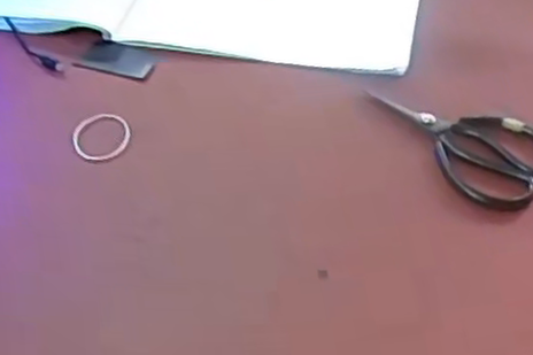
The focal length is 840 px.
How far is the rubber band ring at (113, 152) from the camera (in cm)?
75.5
